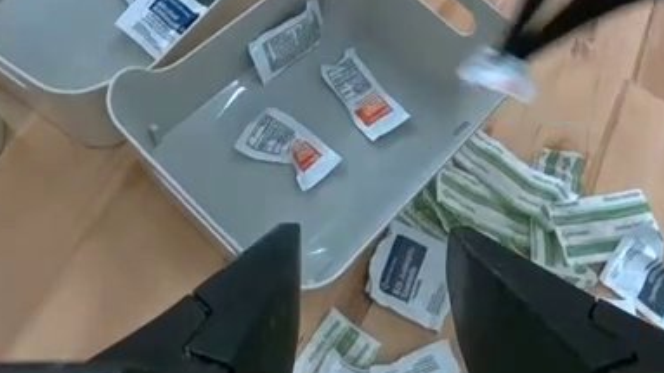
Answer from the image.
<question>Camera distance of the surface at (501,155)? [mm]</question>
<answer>About 367 millimetres from the camera.</answer>
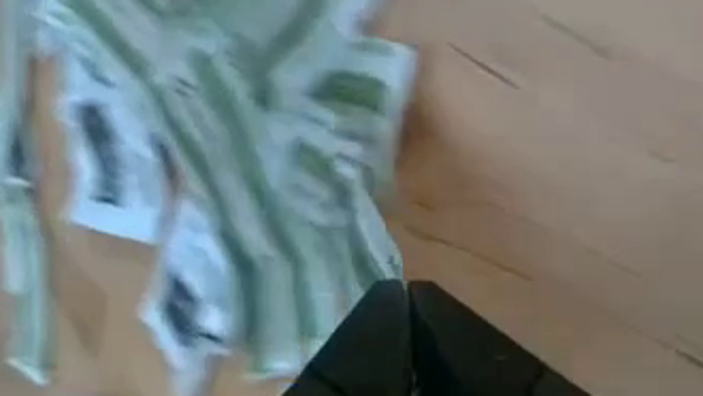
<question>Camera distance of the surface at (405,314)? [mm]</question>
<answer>About 92 millimetres from the camera.</answer>
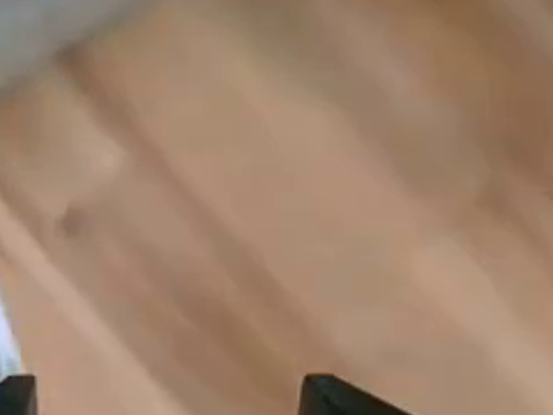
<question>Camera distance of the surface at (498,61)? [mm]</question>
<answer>About 263 millimetres from the camera.</answer>
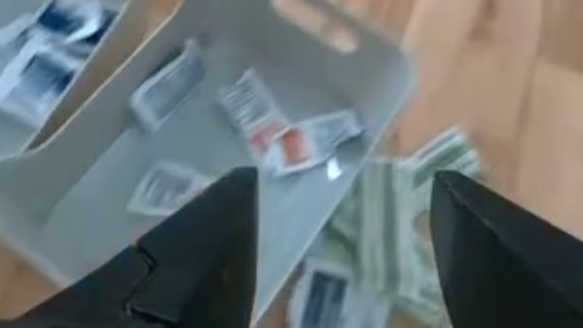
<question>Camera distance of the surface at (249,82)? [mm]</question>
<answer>About 392 millimetres from the camera.</answer>
